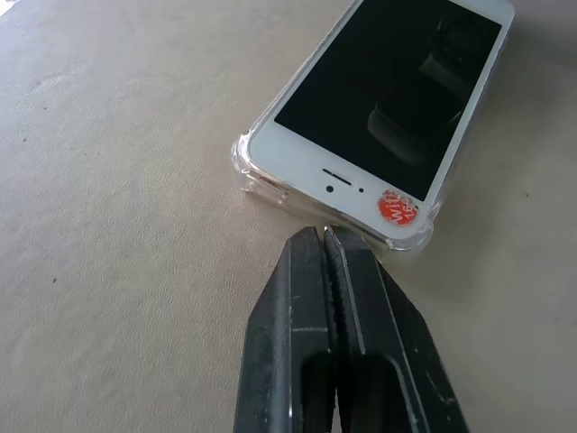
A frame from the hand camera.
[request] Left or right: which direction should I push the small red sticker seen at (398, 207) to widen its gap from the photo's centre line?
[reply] Right
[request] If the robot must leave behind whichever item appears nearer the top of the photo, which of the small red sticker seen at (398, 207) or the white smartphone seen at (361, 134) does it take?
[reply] The small red sticker
